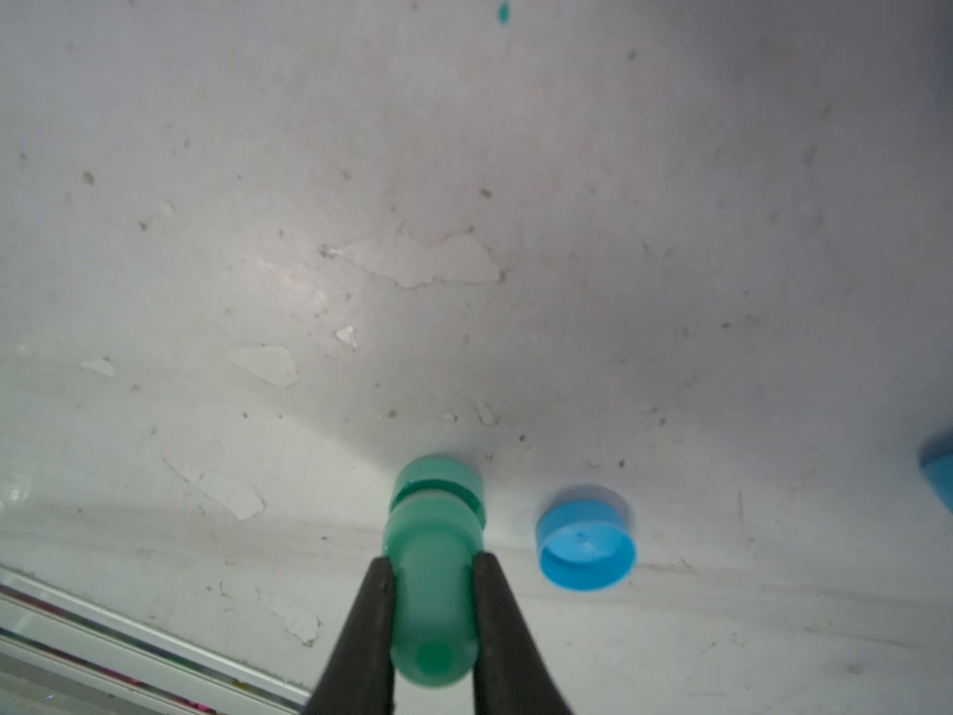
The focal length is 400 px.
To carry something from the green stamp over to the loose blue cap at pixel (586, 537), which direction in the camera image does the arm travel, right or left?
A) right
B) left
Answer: A) right
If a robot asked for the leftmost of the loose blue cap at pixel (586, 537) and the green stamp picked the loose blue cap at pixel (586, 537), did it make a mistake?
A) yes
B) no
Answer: A) yes
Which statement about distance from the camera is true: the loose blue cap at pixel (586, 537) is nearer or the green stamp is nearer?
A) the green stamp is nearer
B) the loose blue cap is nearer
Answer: A) the green stamp is nearer
